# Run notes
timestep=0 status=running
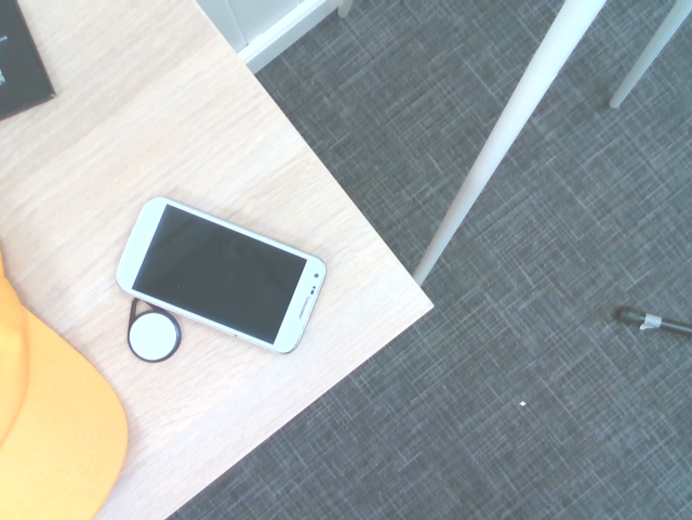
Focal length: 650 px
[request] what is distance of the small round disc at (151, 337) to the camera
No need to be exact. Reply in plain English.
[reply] The camera sees the small round disc at (151, 337) at a depth of 0.43m.
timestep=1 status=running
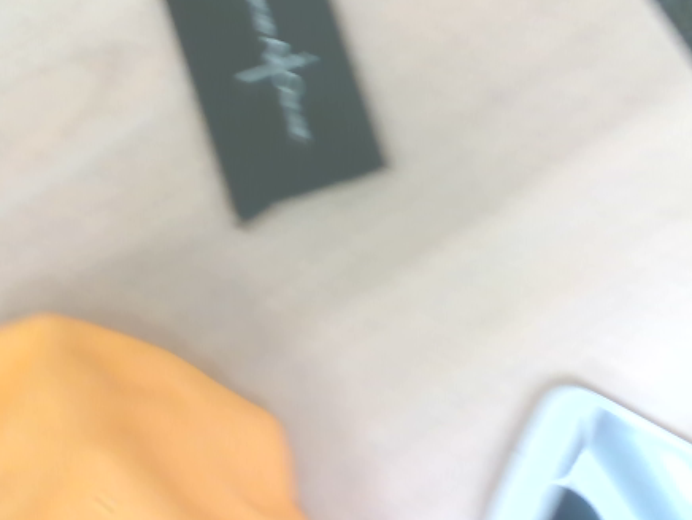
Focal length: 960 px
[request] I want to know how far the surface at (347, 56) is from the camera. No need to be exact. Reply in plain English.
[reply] The distance from the camera to the surface at (347, 56) comes out to 0.35m.
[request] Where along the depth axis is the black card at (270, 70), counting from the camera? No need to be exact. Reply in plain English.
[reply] The camera sees the black card at (270, 70) at a depth of 0.35m.
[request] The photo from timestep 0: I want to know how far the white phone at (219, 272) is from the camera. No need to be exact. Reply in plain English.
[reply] The distance between the lens and the white phone at (219, 272) is 0.42m.
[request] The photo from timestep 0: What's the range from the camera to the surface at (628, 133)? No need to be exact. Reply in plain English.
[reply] Looking through the camera, the surface at (628, 133) is about 1.23m away.
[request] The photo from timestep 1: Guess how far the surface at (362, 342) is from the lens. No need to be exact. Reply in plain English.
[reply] The estimated depth of the surface at (362, 342) from the camera is 0.35m.
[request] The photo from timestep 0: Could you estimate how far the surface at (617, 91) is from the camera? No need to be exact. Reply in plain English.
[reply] The surface at (617, 91) has a depth from the camera of 1.19m.
